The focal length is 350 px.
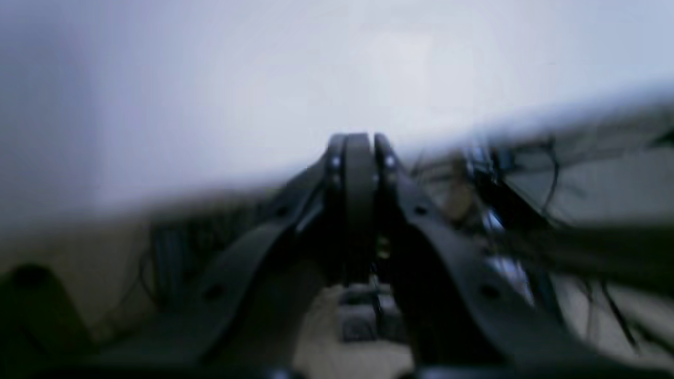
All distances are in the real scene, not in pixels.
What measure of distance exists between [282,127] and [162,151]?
69 mm

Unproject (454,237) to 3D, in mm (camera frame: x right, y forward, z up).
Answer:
(26, 77, -11)

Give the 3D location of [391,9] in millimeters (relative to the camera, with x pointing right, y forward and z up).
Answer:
(28, 177, 93)

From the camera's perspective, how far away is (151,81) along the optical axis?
19.9 centimetres

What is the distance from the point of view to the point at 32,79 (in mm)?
208

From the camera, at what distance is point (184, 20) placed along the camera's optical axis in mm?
197

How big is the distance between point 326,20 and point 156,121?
0.108 m

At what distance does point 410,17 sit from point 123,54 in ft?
0.530

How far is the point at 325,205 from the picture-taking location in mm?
94

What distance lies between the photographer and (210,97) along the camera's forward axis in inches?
7.58

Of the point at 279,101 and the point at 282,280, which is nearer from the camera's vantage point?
the point at 282,280

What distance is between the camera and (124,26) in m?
0.204

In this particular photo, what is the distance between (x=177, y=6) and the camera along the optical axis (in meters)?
0.197

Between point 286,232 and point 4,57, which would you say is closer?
point 286,232

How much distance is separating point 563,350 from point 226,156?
17.0 centimetres

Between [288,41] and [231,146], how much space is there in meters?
0.064

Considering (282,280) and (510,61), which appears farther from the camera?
(510,61)

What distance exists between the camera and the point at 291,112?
184 mm

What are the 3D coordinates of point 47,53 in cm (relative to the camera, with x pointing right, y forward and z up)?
(-16.8, 20.9, 8.0)

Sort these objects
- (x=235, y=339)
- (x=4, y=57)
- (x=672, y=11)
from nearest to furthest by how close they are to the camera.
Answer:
(x=235, y=339) → (x=672, y=11) → (x=4, y=57)

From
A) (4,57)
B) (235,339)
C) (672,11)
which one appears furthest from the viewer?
(4,57)

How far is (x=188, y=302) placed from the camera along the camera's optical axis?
2.51 inches

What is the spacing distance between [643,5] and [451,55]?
0.307 ft
